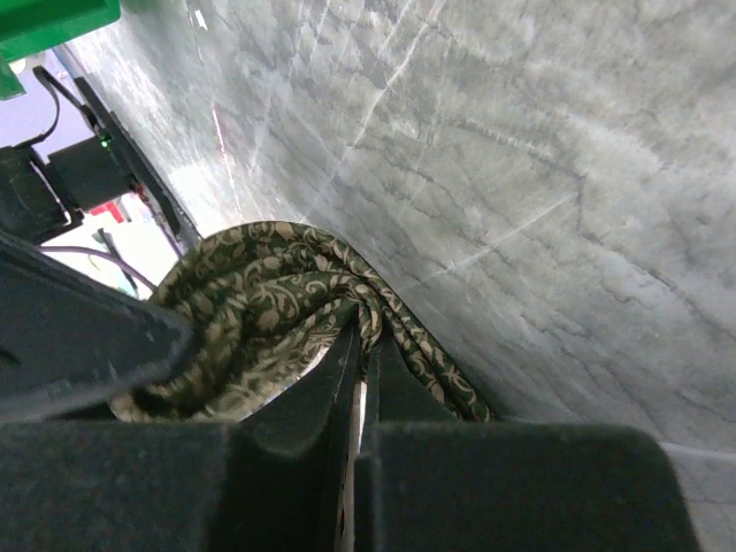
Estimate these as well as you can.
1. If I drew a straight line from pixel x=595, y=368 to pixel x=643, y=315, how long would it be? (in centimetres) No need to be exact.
2 centimetres
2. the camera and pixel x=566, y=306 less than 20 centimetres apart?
yes
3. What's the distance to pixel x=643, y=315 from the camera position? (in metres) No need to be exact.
0.07 metres
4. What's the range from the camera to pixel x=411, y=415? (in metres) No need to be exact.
0.08 metres
